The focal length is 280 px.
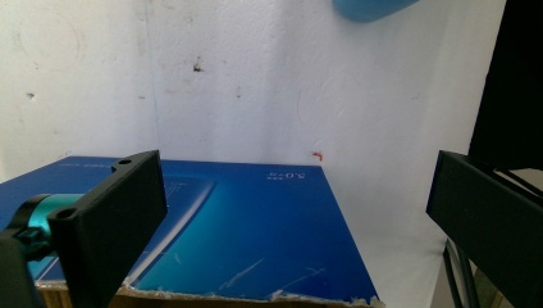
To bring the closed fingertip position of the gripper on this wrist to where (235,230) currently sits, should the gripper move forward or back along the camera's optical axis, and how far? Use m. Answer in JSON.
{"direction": "forward", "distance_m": 0.042}

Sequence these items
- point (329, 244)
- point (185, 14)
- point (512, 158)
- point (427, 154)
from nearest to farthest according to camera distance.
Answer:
point (329, 244), point (185, 14), point (427, 154), point (512, 158)

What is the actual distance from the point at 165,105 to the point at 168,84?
19 millimetres

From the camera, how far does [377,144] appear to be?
25.9 cm

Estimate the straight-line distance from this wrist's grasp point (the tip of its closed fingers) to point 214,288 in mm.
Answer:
58

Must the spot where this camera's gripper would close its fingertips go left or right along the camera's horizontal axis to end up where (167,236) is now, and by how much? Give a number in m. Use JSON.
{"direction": "left", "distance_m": 0.065}

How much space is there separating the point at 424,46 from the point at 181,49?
0.21 metres

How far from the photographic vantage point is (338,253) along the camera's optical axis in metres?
0.14

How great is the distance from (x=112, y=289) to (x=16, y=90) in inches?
10.67

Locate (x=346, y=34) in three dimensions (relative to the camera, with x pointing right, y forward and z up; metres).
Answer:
(0.062, 0.232, 0.100)

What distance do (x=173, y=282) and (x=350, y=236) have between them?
0.09 m

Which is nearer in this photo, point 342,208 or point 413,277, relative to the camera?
point 342,208

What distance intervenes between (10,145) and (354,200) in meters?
0.33

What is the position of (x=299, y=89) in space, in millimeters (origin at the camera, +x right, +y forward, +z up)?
(24, 244, 57)

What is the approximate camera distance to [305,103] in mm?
248

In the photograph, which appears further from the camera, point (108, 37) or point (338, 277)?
point (108, 37)

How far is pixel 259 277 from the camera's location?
12.2cm

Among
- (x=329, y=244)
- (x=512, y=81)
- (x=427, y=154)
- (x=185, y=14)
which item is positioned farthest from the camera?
(x=512, y=81)

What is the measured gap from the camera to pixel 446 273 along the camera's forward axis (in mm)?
300

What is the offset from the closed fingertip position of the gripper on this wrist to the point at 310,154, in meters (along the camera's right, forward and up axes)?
(0.027, 0.148, 0.007)

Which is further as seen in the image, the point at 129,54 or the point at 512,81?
the point at 512,81

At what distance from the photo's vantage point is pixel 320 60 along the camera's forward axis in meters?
0.24

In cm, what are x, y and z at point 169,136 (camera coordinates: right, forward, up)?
(-9.4, 25.5, 1.6)

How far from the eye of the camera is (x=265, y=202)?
189mm

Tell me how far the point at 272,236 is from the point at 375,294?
0.06 metres

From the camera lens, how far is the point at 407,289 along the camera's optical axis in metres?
0.31

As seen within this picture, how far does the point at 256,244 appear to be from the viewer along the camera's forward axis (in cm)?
14.4
